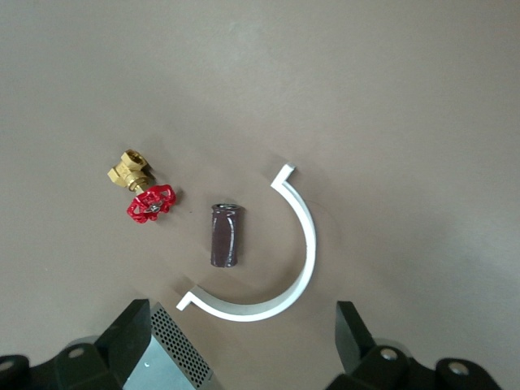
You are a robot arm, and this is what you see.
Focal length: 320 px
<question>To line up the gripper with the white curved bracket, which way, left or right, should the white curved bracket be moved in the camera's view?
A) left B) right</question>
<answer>A</answer>
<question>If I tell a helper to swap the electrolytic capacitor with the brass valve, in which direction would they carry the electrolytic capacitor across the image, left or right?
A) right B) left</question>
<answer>B</answer>
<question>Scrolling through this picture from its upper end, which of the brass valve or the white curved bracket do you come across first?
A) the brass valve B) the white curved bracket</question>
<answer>A</answer>
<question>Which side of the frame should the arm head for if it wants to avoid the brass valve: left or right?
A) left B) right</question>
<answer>B</answer>
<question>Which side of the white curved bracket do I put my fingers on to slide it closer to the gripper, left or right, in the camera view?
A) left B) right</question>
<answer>B</answer>
